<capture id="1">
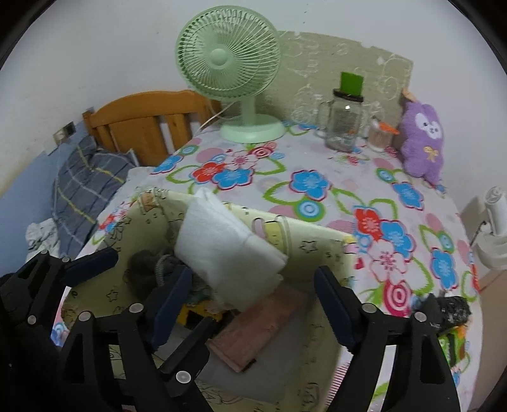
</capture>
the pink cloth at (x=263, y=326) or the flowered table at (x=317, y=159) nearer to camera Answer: pink cloth
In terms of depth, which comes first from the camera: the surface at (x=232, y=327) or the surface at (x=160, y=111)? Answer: surface at (x=232, y=327)
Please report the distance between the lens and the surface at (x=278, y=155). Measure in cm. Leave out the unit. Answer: 39.7
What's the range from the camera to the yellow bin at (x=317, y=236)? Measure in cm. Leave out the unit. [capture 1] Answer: 14.1
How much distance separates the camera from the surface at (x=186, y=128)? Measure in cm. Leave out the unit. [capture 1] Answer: 65.3
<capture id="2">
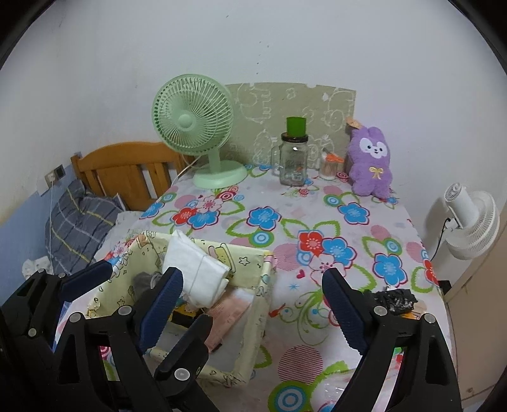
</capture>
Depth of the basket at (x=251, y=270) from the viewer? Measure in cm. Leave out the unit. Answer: 24.5
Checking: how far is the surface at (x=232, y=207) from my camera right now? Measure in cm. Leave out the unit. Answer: 47.4
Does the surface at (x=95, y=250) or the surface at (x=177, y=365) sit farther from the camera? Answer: surface at (x=95, y=250)
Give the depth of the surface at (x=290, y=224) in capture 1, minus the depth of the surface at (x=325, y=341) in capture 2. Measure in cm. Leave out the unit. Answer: -7.0
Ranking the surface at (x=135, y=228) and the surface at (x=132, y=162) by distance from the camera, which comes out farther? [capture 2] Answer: surface at (x=132, y=162)
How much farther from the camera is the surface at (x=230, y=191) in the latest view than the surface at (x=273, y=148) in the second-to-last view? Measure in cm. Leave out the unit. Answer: 11.5
